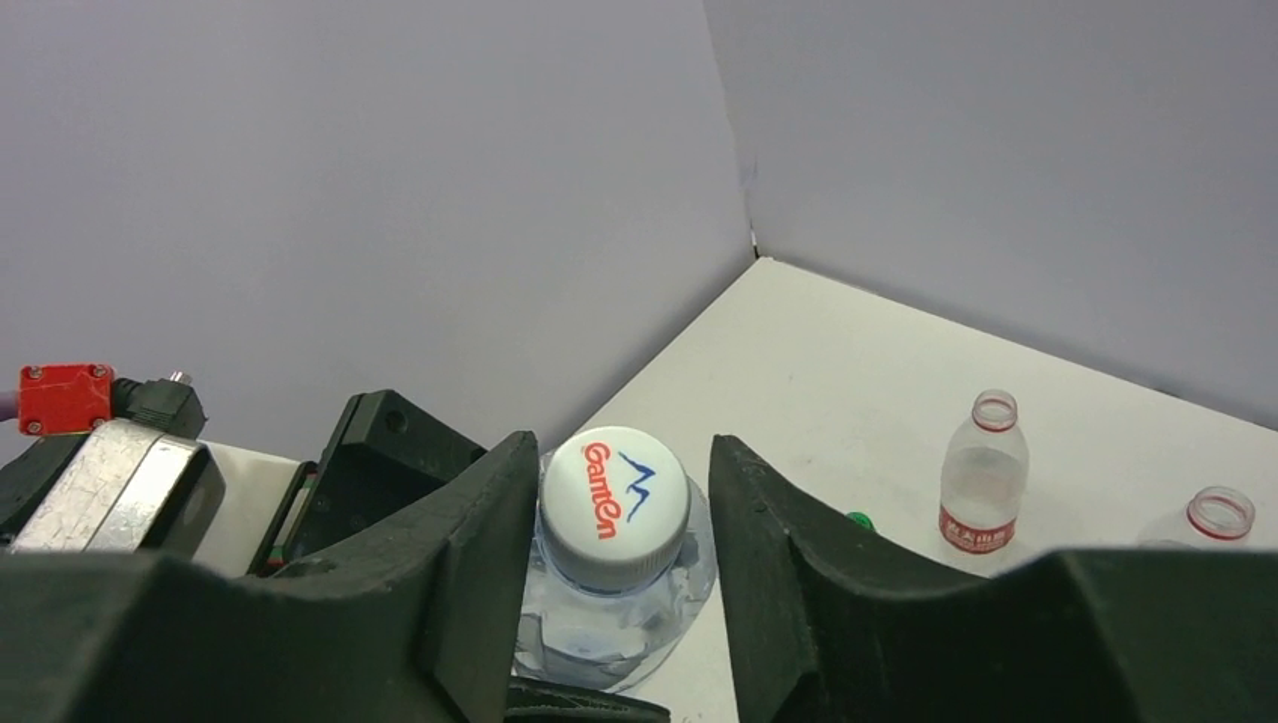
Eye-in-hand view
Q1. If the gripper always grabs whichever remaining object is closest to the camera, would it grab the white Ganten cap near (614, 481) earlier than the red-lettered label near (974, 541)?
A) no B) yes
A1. B

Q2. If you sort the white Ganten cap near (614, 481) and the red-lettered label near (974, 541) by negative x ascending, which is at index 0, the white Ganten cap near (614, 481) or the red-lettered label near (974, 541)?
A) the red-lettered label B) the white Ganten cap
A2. A

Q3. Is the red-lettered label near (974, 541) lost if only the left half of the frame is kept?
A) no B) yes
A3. B

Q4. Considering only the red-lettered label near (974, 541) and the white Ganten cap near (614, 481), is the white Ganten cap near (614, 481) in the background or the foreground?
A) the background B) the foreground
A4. B

